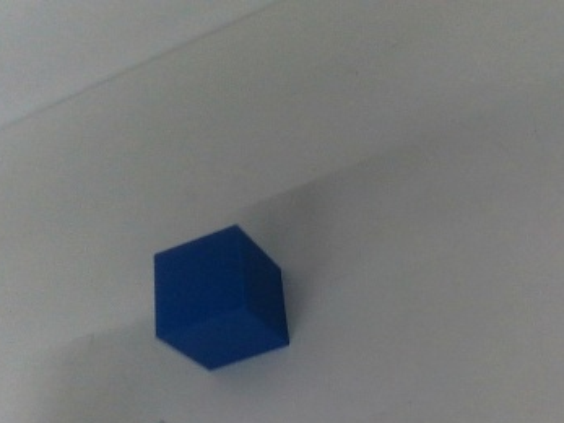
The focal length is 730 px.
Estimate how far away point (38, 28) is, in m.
0.538
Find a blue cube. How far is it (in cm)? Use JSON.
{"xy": [221, 298], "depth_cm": 36.9}
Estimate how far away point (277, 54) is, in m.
0.518
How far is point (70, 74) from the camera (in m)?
0.576
